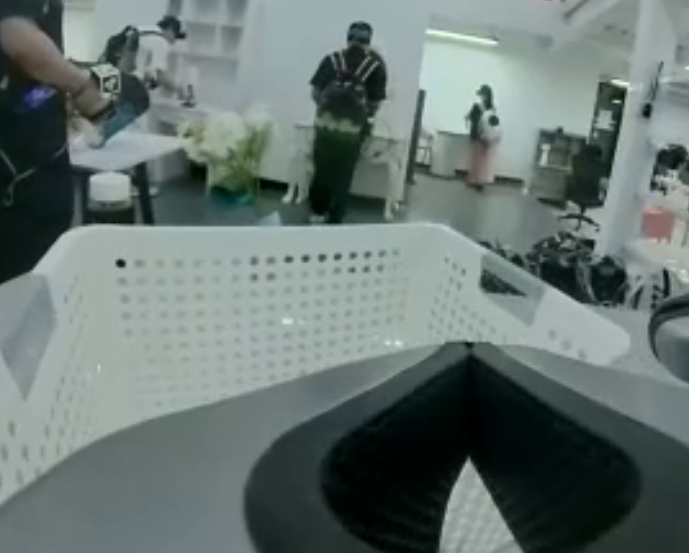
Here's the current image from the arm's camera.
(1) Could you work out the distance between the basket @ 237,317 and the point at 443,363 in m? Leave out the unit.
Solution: 0.31
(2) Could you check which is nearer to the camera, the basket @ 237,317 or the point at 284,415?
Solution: point at 284,415
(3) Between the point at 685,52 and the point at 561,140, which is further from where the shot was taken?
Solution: point at 561,140
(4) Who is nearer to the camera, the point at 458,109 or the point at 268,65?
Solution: point at 268,65
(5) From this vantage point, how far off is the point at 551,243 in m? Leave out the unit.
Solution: 2.80
